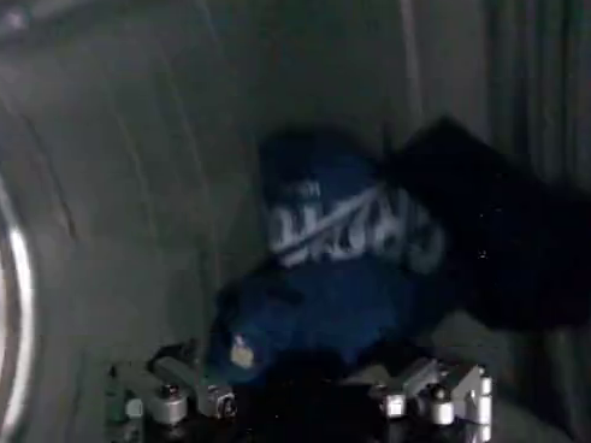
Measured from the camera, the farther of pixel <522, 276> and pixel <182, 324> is pixel <182, 324>.
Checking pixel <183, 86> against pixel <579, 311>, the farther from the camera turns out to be pixel <183, 86>.
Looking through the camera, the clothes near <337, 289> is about 30 centimetres away.
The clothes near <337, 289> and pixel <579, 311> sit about 15 centimetres from each other.
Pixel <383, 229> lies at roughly 31 centimetres from the camera.
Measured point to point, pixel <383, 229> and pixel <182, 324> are 25 centimetres apart.
